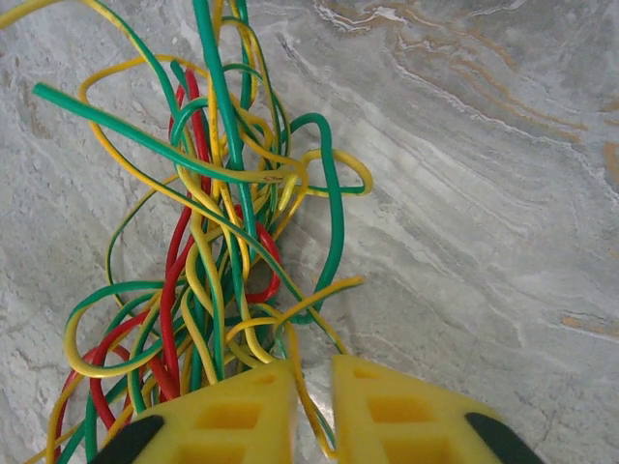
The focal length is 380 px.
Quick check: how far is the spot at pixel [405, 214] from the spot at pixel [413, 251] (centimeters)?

1.2 cm

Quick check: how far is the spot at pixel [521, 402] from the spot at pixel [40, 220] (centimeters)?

19.8 cm

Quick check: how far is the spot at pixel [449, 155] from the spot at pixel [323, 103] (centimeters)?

4.5 cm

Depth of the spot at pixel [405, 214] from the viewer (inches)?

4.7 in

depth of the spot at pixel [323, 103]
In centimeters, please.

13.0 cm

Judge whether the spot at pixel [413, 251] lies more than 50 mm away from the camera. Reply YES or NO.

YES

